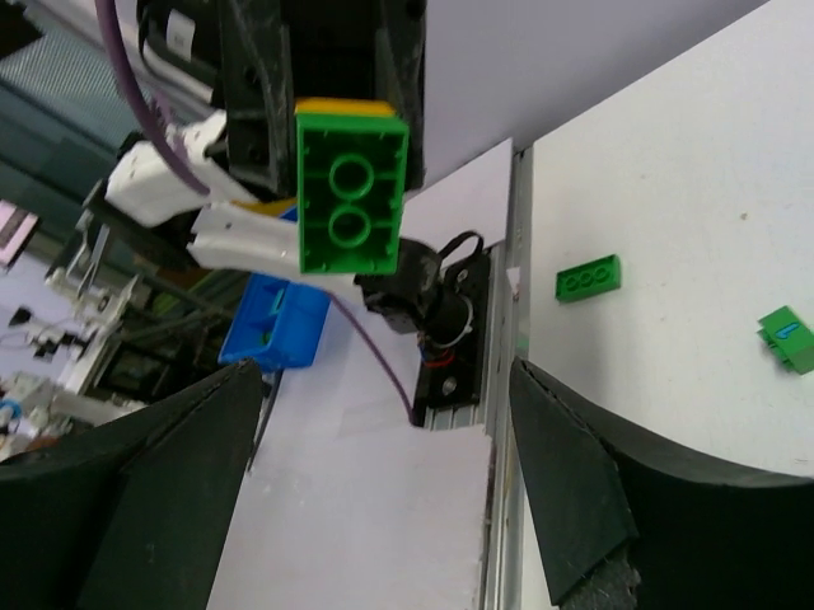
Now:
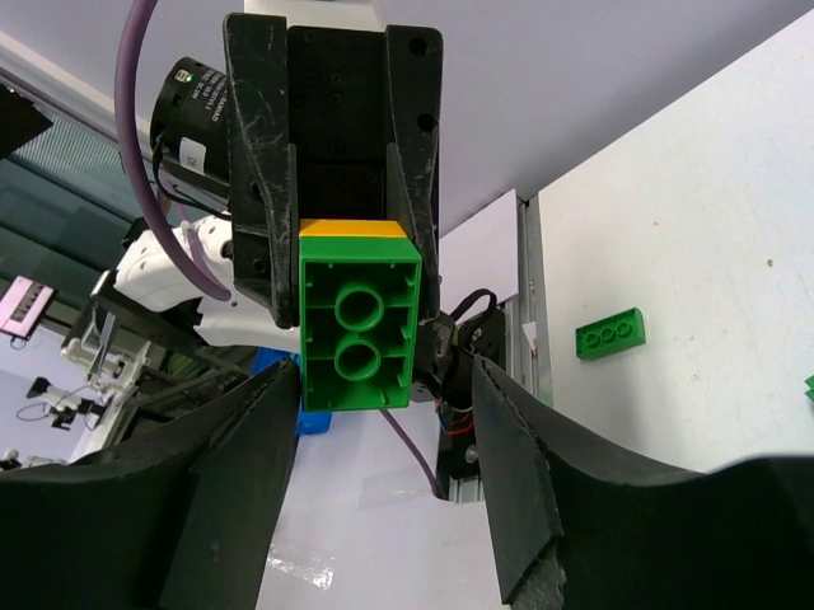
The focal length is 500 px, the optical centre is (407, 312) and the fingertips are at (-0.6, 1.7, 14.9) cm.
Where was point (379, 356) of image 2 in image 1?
[369, 225]
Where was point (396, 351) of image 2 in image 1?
[384, 221]
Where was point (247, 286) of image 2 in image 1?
[244, 171]
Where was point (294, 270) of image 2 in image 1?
[296, 140]
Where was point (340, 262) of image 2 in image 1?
[334, 131]
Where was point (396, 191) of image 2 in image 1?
[384, 76]
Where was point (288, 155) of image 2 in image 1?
[281, 37]
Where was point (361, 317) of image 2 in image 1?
[353, 187]
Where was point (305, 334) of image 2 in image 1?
[303, 196]
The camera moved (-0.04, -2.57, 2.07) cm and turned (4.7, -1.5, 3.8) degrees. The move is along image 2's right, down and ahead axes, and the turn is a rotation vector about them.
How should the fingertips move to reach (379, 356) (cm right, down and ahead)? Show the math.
In image 1: (369, 225)
Lens distortion: small
Corrected for the turn = (369, 225) rotated by (-4.7, 1.5, -3.8) degrees = (378, 269)
Parallax in y = 269 - 356 = -87 px
Pixels from centre = 269 - 312 = -43 px
Depth = (focal length · move down - pixels from centre · move ahead) / parallax = (500 · (-2.57) - (-43) · 2.07) / (-87) = (-1285 - (-89.01)) / (-87) = -1195.99 / (-87) = 13.7 cm
Right of the camera = (x - centre x) · depth / focal length = (379 - 407) · 13.7 / 500 = -0.8 cm
Down from the camera = (y - centre y) · depth / focal length = (356 - 312) · 13.7 / 500 = 1.2 cm
Offset = (right, down, depth) - fingertips = (-0.8, 1.2, 13.7) - (-0.6, 1.7, 14.9) = (-0.2, -0.5, -1.2) cm
Between the fingers? maybe
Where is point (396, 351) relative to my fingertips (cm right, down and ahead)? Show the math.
In image 1: (384, 221)
Lens distortion: small
Corrected for the turn = (384, 221) rotated by (-4.7, 1.5, -3.8) degrees = (393, 264)
Parallax in y = 264 - 351 = -87 px
Pixels from centre = 264 - 312 = -48 px
Depth = (focal length · move down - pixels from centre · move ahead) / parallax = (500 · (-2.57) - (-48) · 2.07) / (-87) = (-1285 - (-99.36)) / (-87) = -1185.64 / (-87) = 13.6 cm
Right of the camera = (x - centre x) · depth / focal length = (396 - 407) · 13.6 / 500 = -0.3 cm
Down from the camera = (y - centre y) · depth / focal length = (351 - 312) · 13.6 / 500 = 1.1 cm
Offset = (right, down, depth) - fingertips = (-0.3, 1.1, 13.6) - (-0.6, 1.7, 14.9) = (0.3, -0.6, -1.3) cm
Between the fingers? maybe
